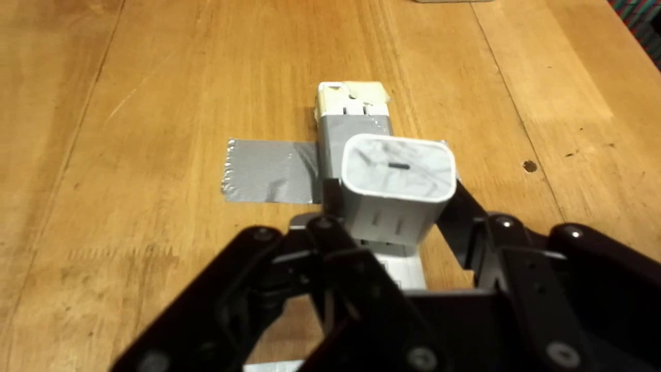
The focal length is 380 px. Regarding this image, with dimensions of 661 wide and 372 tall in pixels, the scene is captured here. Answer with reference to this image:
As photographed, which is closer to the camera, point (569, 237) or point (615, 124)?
point (569, 237)

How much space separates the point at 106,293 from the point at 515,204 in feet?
0.791

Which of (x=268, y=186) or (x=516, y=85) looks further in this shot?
(x=516, y=85)

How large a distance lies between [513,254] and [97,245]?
206mm

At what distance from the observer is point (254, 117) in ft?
0.862

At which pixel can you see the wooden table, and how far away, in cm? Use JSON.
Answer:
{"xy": [181, 104], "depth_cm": 26.4}

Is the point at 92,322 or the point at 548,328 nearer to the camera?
the point at 548,328

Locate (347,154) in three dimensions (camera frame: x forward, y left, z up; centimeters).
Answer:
(15.0, -0.6, 1.3)

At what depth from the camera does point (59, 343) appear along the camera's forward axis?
0.591 ft

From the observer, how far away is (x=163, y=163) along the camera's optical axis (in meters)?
0.238

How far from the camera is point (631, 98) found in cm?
30.4

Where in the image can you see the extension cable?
(356,106)

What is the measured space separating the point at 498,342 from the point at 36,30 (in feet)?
1.218

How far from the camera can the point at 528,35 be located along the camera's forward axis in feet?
1.109

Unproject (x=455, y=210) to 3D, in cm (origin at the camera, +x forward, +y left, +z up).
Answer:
(14.1, -4.6, -0.8)

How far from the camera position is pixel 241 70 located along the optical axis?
0.939ft

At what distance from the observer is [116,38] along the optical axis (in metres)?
0.294

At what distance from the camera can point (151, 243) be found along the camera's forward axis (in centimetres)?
21.0

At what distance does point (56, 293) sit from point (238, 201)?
101 millimetres
